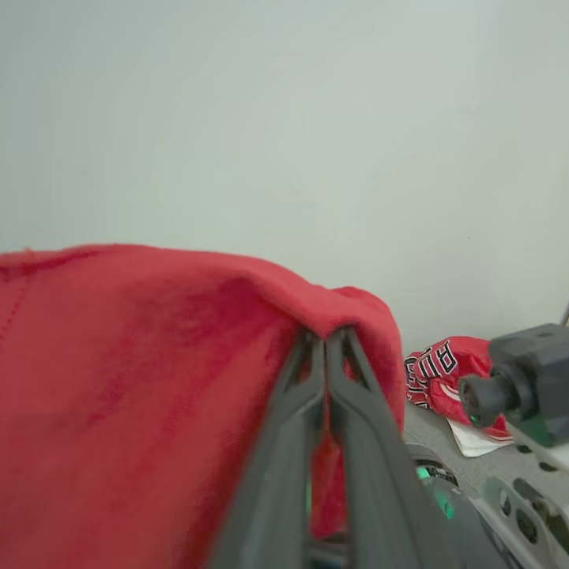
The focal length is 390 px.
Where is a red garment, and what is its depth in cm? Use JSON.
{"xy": [454, 358], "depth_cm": 59.7}
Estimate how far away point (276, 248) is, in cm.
72.6
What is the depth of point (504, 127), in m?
0.962
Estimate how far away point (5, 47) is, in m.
0.418
